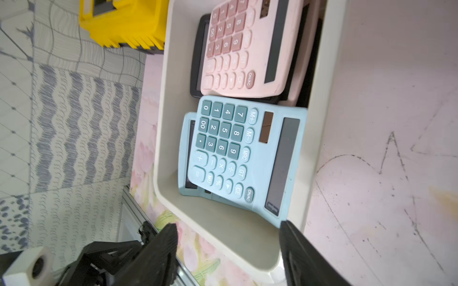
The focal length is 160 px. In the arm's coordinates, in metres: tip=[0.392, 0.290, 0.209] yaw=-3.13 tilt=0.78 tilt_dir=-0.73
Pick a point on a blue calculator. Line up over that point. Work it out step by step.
Blue calculator: at (244, 158)
Spot straight below the gripper: (279, 194)
Error right in the picture ≈ -0.041 m
Error up in the picture ≈ 0.033 m
Picture right, in the arm's axes = (cos(yaw), sin(yaw)) = (cos(-3.13), sin(-3.13)) = (-1.000, -0.012)
Picture up, in the arm's axes = (-sin(yaw), cos(yaw)) = (0.012, -1.000)
Move = error right * picture right + error up * picture up = -0.041 * (-1.000, -0.012) + 0.033 * (0.012, -1.000) = (0.041, -0.033) m
Target = tip + move = (0.392, 0.290) + (0.041, -0.033) = (0.433, 0.257) m
Length of the move = sqrt(0.041^2 + (-0.033)^2) = 0.053 m
Lined up to begin with (within 0.02 m)? 0.053 >= 0.02, so no
